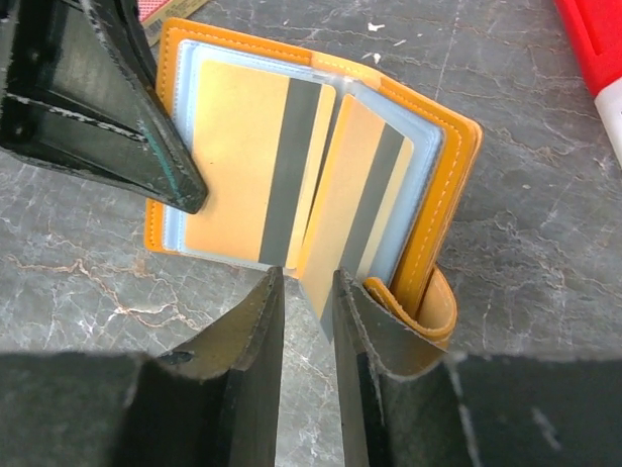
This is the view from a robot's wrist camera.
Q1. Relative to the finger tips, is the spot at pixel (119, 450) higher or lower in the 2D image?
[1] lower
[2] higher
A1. [1] lower

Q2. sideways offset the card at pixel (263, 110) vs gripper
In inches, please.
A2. Left: 0.7 in.

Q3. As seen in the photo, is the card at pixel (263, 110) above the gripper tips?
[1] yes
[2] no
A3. [1] yes

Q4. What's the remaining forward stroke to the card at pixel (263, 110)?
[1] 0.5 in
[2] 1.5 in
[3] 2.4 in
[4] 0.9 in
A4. [3] 2.4 in

